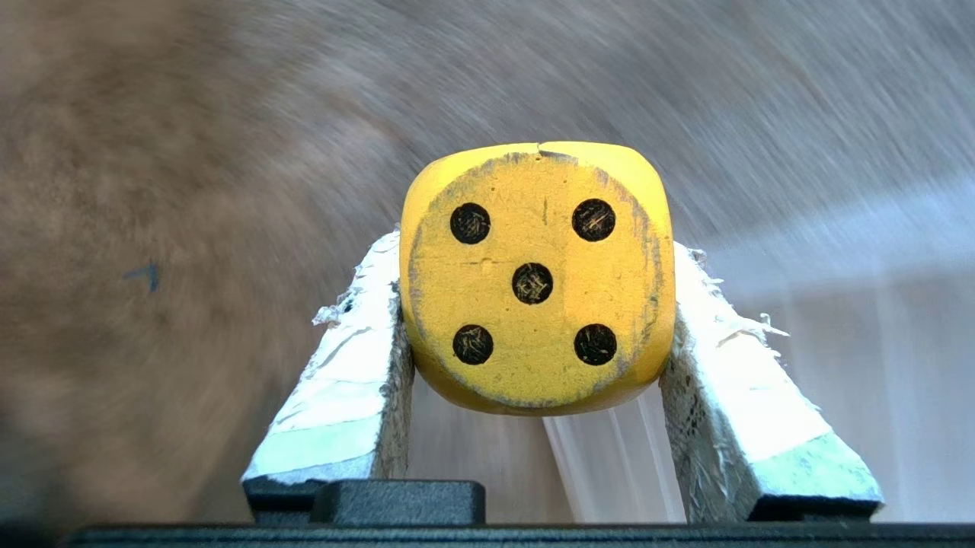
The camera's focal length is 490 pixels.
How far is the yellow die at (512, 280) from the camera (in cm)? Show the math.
Actual span ≈ 4.8 cm
Edge pixels: (400, 285), (673, 273)
Span in pixels = √((673 - 400)² + (285 - 273)²) = 273 px
Distance = focal length × actual span / span in pixels = 490 × 4.8 / 273 = 8.6 cm
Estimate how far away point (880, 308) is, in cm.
19.1
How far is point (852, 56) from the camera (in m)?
0.168
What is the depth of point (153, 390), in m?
0.295
